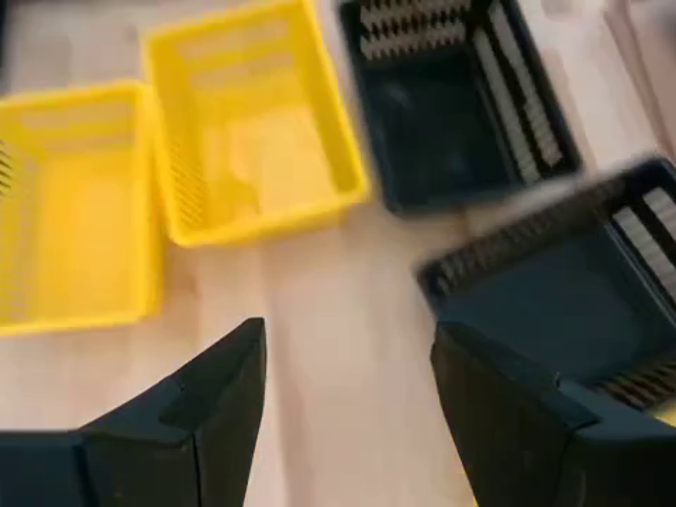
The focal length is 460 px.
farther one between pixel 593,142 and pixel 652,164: pixel 593,142
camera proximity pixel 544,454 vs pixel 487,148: pixel 544,454
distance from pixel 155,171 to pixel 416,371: 20.8 centimeters
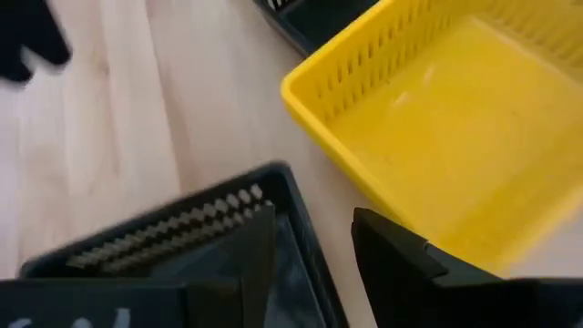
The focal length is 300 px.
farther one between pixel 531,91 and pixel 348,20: pixel 348,20
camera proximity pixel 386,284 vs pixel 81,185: pixel 386,284
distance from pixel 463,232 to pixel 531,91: 10.2 centimeters
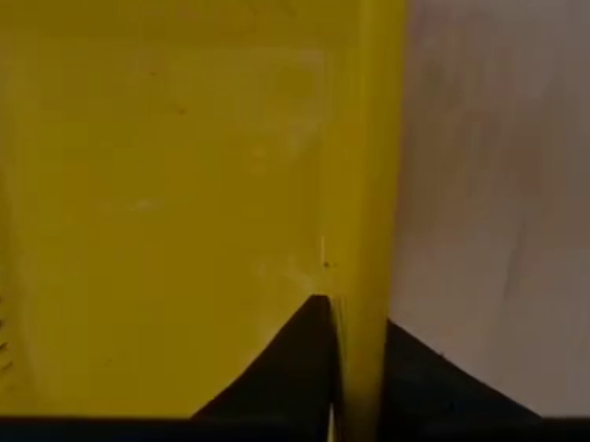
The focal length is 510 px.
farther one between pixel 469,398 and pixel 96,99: pixel 96,99
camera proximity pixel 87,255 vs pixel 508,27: pixel 508,27
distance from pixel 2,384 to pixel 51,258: 4.9 centimeters
